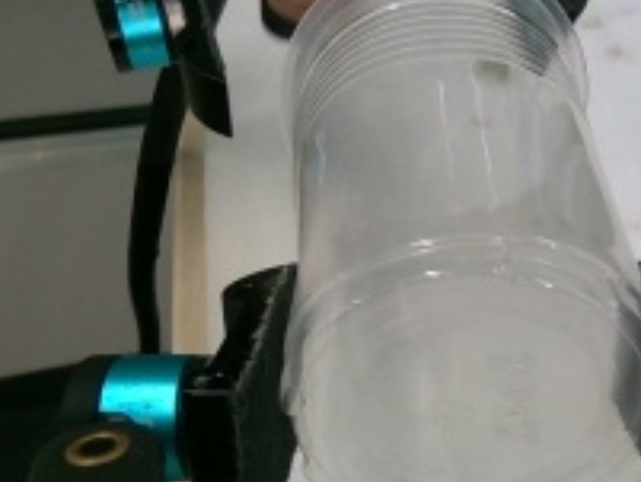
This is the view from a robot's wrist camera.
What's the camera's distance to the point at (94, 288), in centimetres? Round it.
111 cm.
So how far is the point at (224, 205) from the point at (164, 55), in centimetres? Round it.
18 cm.
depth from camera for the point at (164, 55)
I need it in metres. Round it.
0.17 m.
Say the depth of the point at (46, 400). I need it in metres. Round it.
0.50 m.
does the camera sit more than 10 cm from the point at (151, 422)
No.
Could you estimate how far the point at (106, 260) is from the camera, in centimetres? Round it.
116 cm.
